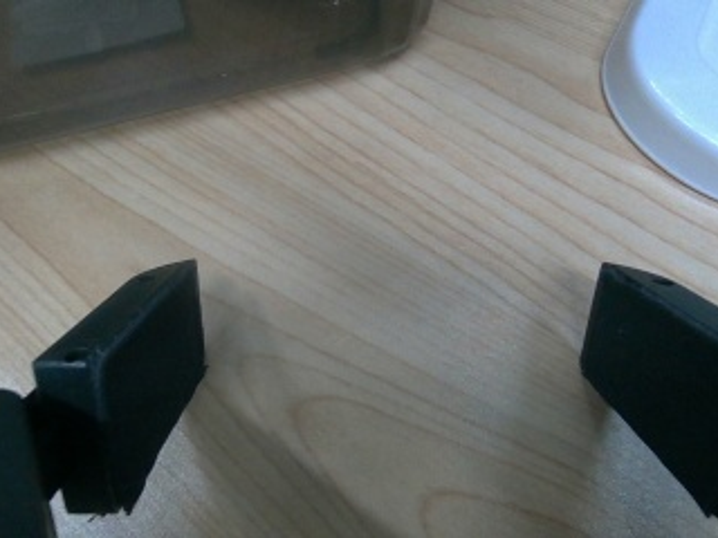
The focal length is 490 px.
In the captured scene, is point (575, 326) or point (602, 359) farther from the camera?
point (575, 326)

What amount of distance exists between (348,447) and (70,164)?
100 millimetres

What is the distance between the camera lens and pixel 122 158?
12.6cm

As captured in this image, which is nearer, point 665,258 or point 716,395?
point 716,395

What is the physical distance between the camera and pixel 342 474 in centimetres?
9.1

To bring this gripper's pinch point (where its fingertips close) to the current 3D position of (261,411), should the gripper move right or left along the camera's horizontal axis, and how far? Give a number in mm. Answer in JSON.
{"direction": "left", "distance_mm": 25}

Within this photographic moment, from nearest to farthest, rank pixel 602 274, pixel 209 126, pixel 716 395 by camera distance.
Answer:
pixel 716 395 < pixel 602 274 < pixel 209 126

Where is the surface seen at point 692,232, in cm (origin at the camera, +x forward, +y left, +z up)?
(11.8, -8.0, 0.9)

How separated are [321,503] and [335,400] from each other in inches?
0.75

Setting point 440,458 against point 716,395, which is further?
point 440,458

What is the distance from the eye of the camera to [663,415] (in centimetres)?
7.3

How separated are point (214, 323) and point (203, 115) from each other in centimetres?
6.2

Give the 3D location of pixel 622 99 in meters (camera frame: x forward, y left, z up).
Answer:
(0.132, -0.071, 0.046)

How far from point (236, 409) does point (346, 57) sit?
10.5 centimetres

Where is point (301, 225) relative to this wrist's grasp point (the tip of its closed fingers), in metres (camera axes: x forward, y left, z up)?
(0.004, 0.019, 0.017)

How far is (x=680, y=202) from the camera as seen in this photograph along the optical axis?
122 millimetres

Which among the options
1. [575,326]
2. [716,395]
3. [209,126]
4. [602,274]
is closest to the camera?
[716,395]

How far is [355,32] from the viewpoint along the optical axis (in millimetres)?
150

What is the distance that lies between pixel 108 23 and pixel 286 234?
98 millimetres

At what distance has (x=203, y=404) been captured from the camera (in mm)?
97

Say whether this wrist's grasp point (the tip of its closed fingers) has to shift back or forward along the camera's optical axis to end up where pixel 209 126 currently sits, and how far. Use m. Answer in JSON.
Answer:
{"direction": "forward", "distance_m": 0.018}

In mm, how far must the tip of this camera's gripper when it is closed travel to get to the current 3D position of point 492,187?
40

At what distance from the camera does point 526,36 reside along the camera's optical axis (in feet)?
0.493

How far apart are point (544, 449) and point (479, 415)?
0.013 metres

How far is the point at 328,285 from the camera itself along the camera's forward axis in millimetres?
109

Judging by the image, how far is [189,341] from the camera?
3.26 inches

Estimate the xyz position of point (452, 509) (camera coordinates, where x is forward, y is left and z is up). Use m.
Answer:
(0.089, -0.017, -0.044)
